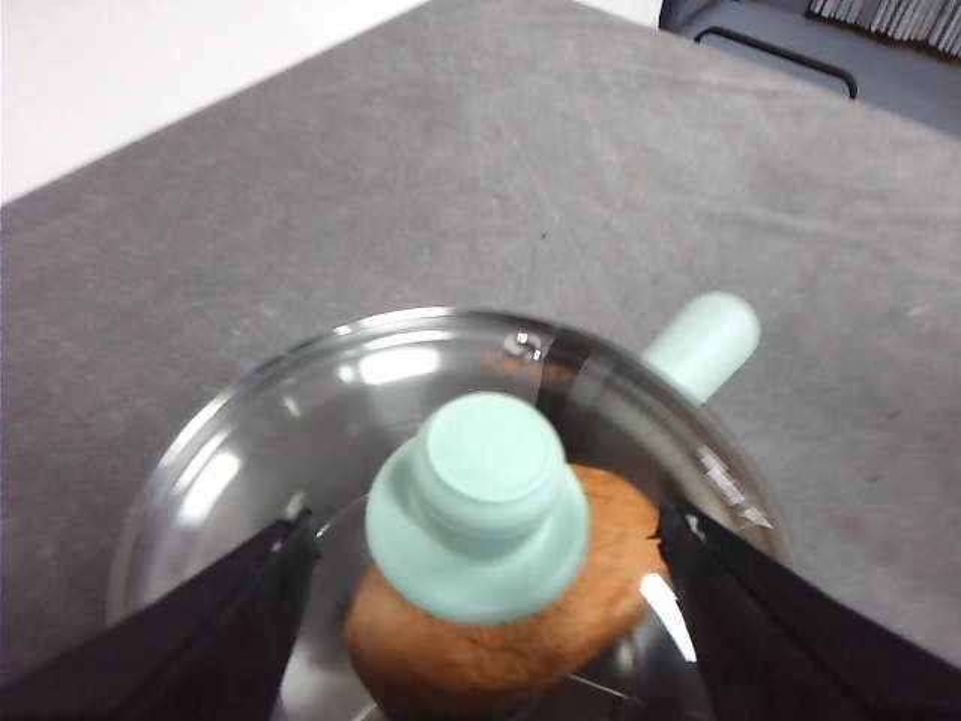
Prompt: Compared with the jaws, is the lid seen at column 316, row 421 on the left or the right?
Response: left

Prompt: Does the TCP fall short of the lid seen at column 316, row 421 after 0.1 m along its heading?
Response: no

